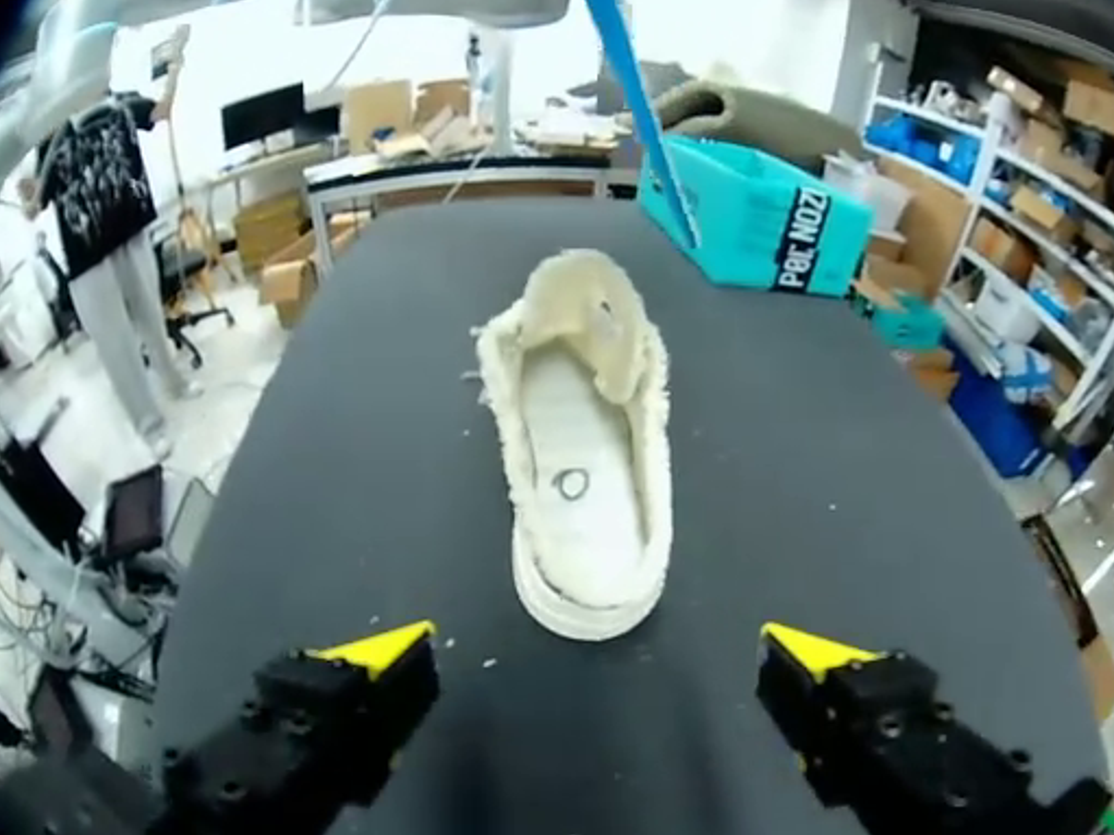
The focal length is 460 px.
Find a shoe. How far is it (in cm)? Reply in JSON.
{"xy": [585, 456], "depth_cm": 27.1}
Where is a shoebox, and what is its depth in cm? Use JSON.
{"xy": [781, 206], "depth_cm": 44.3}
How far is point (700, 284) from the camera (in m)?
0.518
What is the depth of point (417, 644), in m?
0.085
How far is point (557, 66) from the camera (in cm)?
219.9
